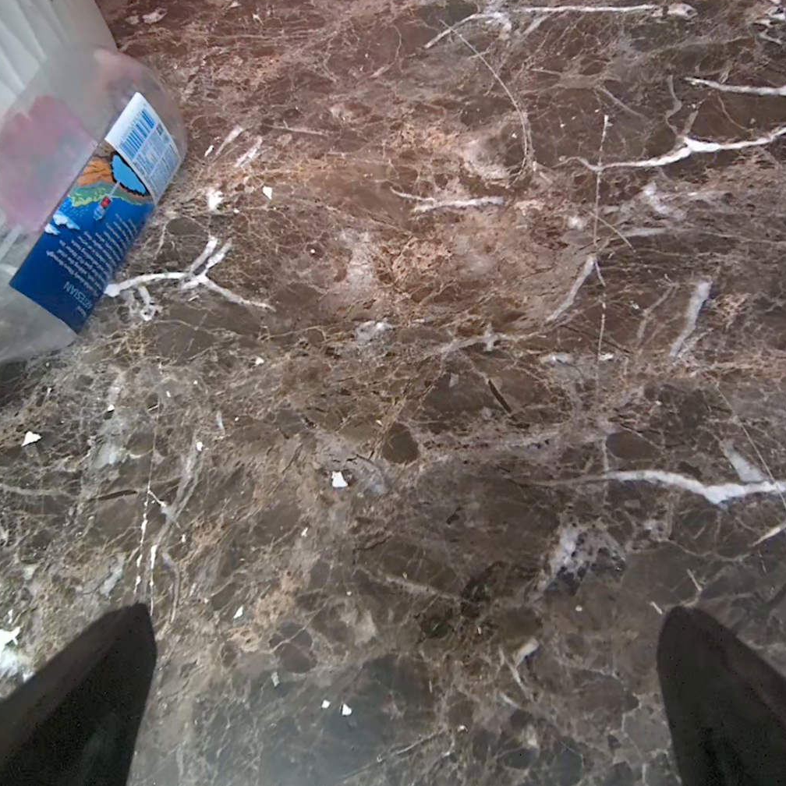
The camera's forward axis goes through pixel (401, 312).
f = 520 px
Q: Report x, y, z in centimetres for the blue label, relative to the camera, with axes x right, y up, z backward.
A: (-15.0, 3.3, -23.9)
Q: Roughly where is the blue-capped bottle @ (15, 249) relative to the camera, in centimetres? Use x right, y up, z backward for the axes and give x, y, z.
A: (-16.2, 3.6, -22.0)
